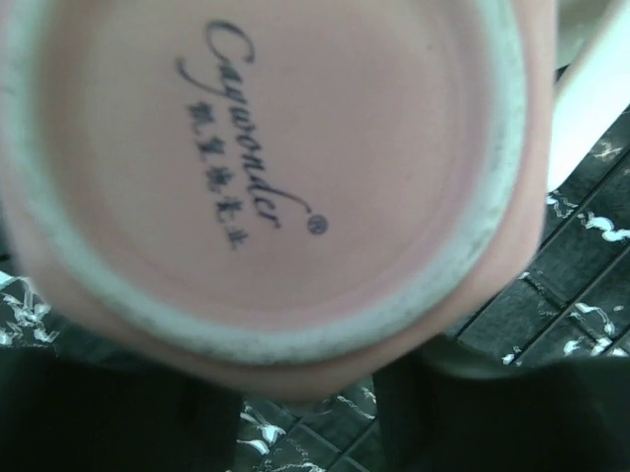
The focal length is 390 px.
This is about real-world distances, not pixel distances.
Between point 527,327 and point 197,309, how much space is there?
0.177 meters

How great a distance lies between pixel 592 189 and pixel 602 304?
56mm

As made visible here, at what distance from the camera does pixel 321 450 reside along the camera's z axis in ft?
0.650

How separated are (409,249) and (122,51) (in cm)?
5.0

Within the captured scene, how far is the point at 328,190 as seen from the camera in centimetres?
5.7

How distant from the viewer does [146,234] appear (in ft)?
0.185

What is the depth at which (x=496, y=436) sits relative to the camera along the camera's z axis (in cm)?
4.6

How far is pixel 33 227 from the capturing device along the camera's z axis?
0.053 metres

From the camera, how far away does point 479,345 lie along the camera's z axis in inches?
7.30

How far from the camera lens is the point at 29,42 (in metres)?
0.048

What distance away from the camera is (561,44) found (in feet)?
0.520

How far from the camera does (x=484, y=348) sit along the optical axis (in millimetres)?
186

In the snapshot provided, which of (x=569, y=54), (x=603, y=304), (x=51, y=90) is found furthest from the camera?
(x=603, y=304)

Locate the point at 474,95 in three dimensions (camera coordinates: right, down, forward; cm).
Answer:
(2.4, -2.1, 5.7)

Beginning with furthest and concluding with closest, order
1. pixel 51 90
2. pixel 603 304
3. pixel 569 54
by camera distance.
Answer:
pixel 603 304, pixel 569 54, pixel 51 90

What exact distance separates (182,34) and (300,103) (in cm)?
1.8

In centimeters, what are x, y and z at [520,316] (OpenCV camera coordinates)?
(9.8, 3.8, 18.3)

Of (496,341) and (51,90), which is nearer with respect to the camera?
(51,90)

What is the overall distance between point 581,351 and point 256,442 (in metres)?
0.169

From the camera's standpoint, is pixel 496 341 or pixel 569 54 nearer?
pixel 569 54

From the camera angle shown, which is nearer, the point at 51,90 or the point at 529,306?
the point at 51,90

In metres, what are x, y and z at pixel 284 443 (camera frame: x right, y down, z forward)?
(-0.016, 0.108, 0.198)
